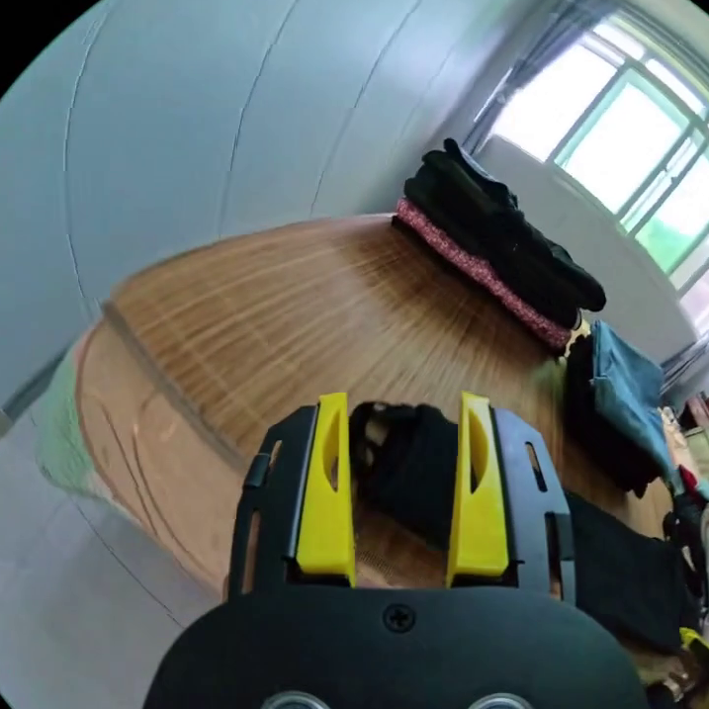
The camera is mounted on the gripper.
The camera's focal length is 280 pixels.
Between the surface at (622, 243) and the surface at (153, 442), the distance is 284.4 cm.
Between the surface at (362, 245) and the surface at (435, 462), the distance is 47.4 cm.
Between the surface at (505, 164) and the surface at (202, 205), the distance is 219.4 cm.
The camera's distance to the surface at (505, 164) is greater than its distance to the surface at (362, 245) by 122.3 cm.
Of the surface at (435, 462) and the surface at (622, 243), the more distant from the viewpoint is the surface at (622, 243).
